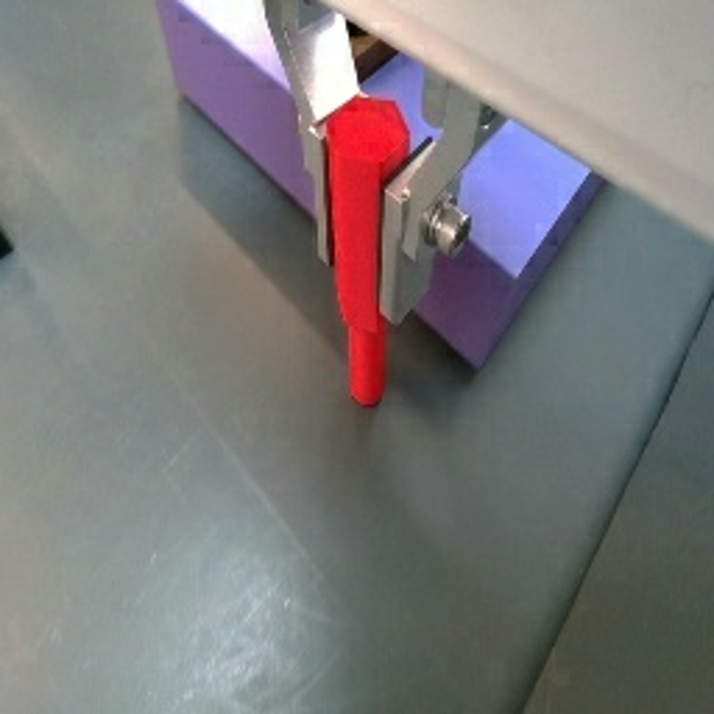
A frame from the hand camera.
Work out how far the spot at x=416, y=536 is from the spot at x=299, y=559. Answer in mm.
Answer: 46
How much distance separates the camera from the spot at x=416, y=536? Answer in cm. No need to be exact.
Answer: 17
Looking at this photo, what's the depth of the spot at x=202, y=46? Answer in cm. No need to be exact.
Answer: 23
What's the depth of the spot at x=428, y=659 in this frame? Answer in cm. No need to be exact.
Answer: 16
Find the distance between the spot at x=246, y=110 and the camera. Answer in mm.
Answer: 230
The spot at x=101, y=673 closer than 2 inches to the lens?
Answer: No
